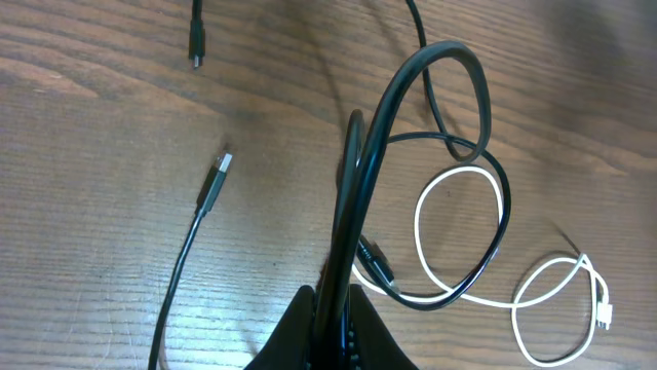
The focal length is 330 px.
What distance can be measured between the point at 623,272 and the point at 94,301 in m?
0.441

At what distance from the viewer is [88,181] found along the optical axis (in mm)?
208

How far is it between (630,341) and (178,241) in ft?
1.359

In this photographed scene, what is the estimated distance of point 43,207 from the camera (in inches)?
7.96

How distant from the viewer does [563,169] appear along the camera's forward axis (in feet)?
0.982

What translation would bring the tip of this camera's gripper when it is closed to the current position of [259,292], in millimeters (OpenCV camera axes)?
(-49, 41, 138)

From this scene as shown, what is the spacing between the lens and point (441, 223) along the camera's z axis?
26.9 cm

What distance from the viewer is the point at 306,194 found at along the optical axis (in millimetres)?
242

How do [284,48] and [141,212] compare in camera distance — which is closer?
[141,212]

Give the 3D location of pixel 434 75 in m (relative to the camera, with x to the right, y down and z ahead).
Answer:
(0.084, -0.089, 0.269)

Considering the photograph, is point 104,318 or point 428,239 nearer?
point 104,318

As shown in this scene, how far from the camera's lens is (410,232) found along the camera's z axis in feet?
0.859

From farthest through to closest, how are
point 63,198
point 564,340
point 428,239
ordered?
point 564,340 → point 428,239 → point 63,198

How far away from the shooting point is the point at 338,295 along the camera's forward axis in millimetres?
74

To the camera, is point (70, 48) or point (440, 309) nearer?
point (70, 48)

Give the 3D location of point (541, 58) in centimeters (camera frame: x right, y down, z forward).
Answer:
(18.8, -11.4, 29.6)

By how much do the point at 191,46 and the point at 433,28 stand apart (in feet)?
0.611

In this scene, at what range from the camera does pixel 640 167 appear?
32.2 cm

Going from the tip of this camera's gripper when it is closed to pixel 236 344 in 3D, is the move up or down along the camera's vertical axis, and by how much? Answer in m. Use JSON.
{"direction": "down", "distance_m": 0.076}

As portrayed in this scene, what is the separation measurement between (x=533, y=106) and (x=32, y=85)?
373 mm

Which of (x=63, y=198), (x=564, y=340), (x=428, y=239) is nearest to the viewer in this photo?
(x=63, y=198)

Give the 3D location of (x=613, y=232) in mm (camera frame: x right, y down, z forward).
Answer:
(267, 45, 313)

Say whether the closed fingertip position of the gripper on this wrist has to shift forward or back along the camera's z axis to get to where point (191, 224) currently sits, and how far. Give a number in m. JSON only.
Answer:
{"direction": "forward", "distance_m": 0.127}

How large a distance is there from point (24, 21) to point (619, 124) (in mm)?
479

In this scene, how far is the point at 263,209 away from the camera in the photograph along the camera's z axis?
235 millimetres

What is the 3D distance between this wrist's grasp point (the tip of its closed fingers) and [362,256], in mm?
157

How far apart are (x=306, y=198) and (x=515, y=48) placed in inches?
8.88
